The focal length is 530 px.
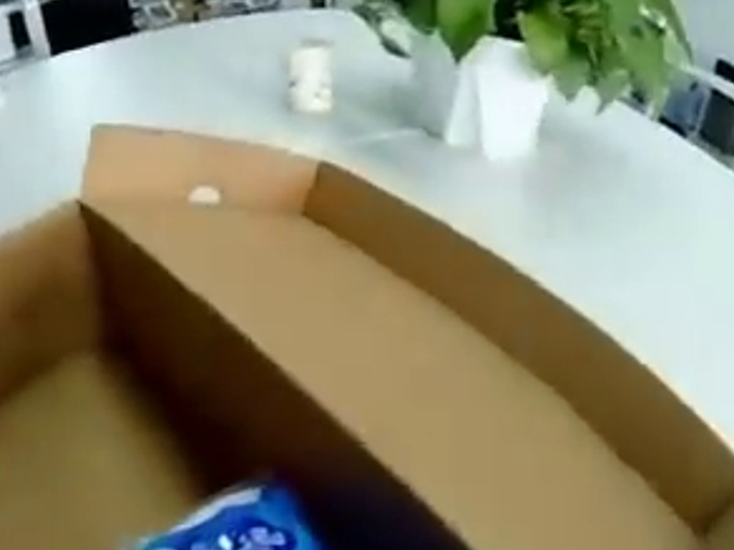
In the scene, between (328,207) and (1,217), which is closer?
(328,207)

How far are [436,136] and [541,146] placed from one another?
0.436 ft

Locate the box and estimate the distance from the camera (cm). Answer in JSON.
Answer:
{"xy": [413, 390], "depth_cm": 16.5}

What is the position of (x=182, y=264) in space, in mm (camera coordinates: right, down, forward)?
(-66, -5, 185)

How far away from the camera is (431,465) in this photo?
5.02 inches

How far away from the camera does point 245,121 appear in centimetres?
57.3

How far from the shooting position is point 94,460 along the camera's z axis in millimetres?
203

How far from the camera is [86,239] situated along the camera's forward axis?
0.763 feet

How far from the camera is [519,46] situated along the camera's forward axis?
0.450 m

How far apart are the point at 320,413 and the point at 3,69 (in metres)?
1.996

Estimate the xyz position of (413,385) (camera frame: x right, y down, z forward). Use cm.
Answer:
(1.5, 3.5, 16.8)

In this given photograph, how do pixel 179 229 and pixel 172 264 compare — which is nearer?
pixel 172 264

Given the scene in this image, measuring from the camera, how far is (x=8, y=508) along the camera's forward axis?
0.574 feet

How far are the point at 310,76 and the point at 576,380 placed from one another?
1.530ft

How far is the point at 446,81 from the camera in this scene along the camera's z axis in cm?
50.7

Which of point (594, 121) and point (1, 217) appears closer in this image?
point (1, 217)

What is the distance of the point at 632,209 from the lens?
492mm

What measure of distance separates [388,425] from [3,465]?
7.41 inches
